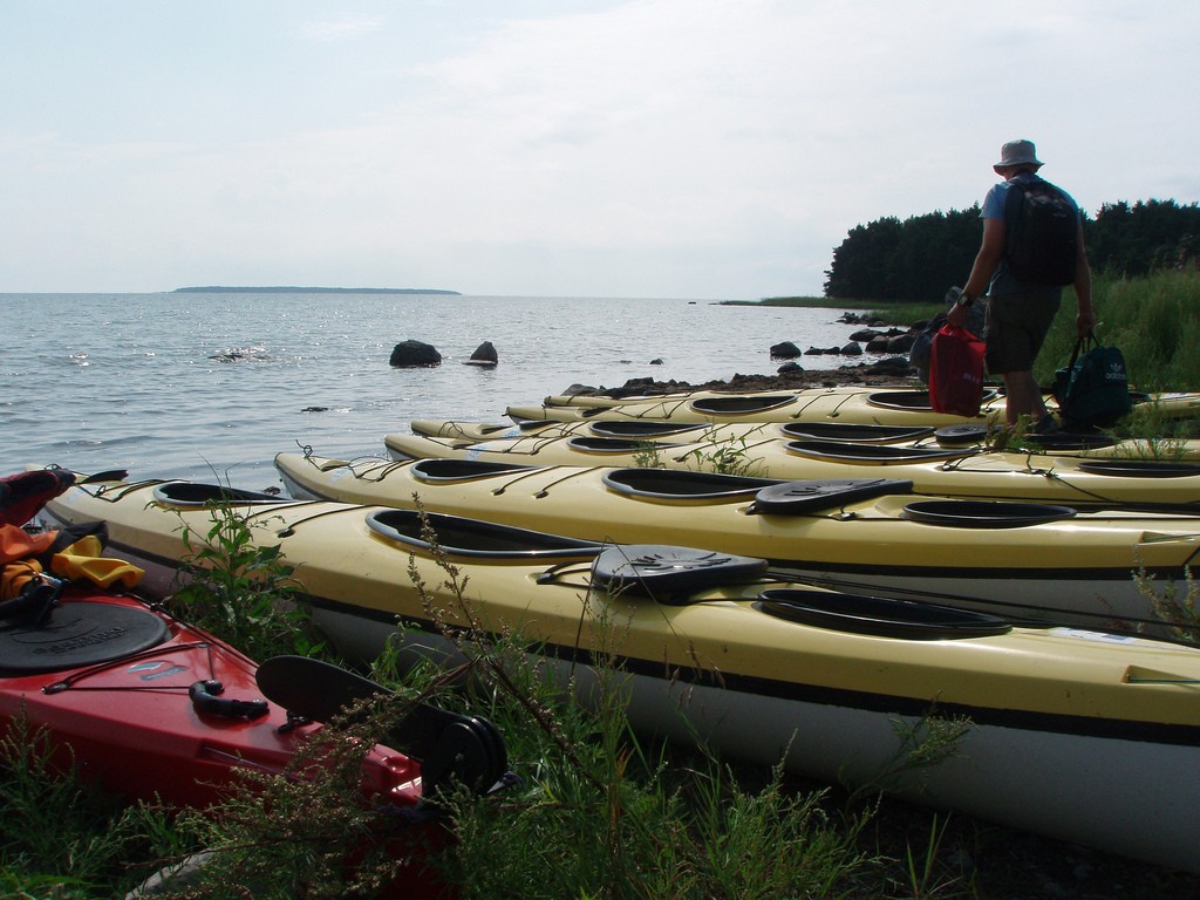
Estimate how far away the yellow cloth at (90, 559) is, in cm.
332.8
